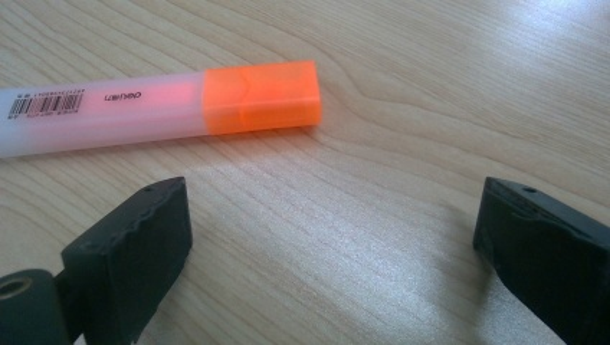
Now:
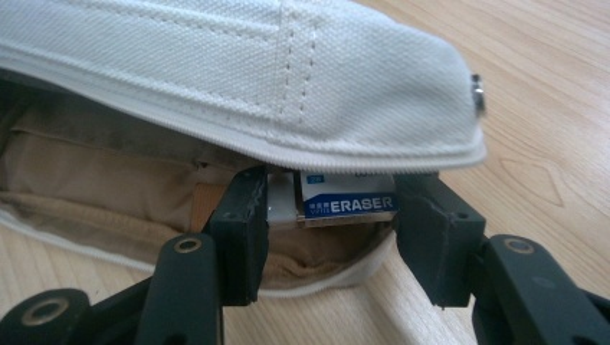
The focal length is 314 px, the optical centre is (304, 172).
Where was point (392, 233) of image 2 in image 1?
out of view
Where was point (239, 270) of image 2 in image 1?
on the gripper
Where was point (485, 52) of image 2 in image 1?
out of view
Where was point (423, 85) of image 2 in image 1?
out of view
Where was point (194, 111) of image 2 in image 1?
out of view
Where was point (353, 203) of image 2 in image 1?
out of view
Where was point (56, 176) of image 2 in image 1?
out of view
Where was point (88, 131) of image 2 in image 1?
out of view
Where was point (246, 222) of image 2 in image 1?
on the gripper
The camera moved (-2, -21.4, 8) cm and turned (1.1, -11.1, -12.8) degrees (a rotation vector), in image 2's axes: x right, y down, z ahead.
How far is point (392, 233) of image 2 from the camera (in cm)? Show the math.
In image 1: out of view, so can't triangulate
Depth: about 12.2 cm
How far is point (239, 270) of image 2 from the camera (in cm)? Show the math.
In image 1: it moves with the camera, so can't triangulate
Depth: about 7.0 cm
